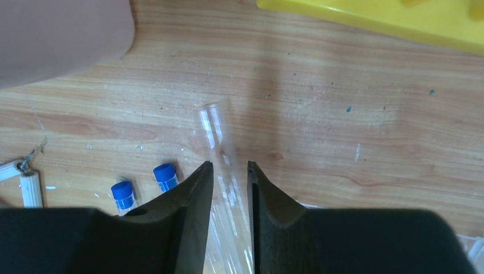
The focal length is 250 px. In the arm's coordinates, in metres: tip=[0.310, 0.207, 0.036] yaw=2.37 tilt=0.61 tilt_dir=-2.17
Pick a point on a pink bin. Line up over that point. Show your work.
Pink bin: at (63, 40)
Where the gripper would land: (233, 158)
Gap right in the picture: about -0.052 m
Gap up in the picture: about 0.068 m
Picture right, in the arm's axes = (cos(yaw), sin(yaw)) = (cos(2.37), sin(2.37)) = (-0.717, 0.697)
Picture up, in the arm's axes = (-sin(yaw), cos(yaw)) = (-0.697, -0.717)
Move = gap right * picture right + gap up * picture up = -0.052 * (-0.717, 0.697) + 0.068 * (-0.697, -0.717) = (-0.010, -0.085) m
New position = tip + move = (0.310, 0.207) + (-0.010, -0.085) = (0.300, 0.122) m
Length of the move = sqrt((-0.010)^2 + (-0.085)^2) = 0.086 m
Already lined up (within 0.02 m)? 0.086 >= 0.02, so no
